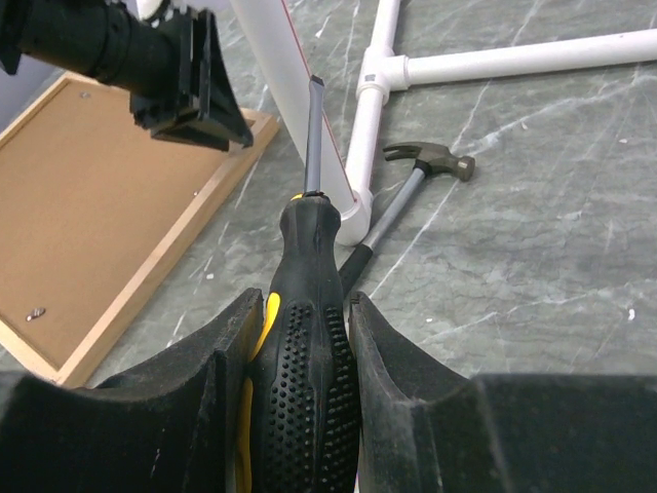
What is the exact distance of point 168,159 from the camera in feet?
1.67

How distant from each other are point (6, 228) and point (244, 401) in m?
0.56

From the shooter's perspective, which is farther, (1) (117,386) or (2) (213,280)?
(2) (213,280)

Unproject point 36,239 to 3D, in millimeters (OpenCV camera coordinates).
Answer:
(-334, -8, 501)

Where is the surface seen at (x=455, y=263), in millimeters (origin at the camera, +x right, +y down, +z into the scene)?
(98, 13, 347)

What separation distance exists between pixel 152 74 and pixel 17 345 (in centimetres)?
28.5

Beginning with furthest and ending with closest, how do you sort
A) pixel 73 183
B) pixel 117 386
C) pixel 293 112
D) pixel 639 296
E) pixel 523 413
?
pixel 73 183 → pixel 639 296 → pixel 293 112 → pixel 117 386 → pixel 523 413

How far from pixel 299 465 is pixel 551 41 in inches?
19.20

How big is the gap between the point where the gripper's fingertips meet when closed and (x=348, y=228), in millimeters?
205

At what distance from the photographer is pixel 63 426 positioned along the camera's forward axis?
0.138 feet

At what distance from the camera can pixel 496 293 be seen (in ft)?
1.07

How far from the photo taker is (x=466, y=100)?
17.11 inches

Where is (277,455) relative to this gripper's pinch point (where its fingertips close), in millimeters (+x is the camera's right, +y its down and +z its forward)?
(-3, 27, -54)

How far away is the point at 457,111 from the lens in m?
0.43

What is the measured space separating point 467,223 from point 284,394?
0.29 m

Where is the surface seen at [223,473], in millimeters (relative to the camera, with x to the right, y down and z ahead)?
(-22, 48, 94)

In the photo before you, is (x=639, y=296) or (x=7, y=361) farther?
(x=7, y=361)

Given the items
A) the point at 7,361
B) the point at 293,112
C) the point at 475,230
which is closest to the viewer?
the point at 293,112

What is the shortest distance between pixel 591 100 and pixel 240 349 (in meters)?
0.41

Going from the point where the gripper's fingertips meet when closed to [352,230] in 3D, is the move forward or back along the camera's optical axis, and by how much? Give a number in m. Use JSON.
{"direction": "forward", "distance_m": 0.205}

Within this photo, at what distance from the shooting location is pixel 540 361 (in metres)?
0.29

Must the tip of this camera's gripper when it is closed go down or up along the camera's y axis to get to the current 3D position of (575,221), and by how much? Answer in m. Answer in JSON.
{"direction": "up", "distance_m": 0.037}

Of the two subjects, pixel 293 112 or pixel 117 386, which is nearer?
pixel 117 386

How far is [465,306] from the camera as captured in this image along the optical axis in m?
0.33

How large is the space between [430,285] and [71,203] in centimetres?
42.7

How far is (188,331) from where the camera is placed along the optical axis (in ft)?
1.26

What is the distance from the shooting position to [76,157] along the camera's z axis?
568 millimetres
